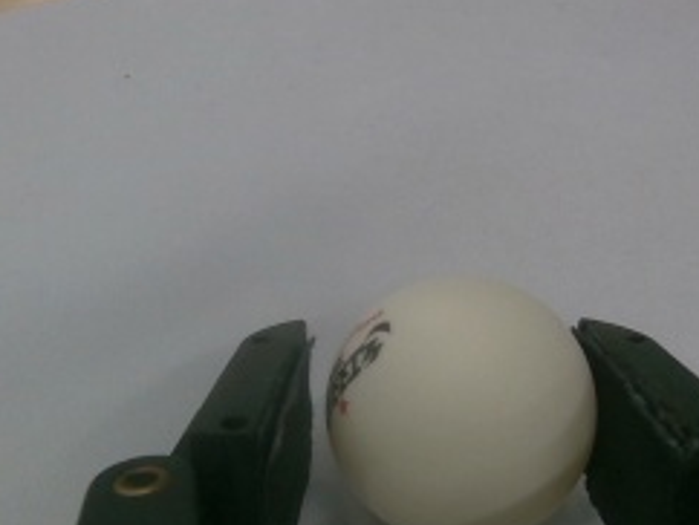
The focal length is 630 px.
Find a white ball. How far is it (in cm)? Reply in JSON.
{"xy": [460, 390], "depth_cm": 6.8}
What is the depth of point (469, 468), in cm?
7.1
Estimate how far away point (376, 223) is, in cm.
14.2
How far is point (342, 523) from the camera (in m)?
0.105
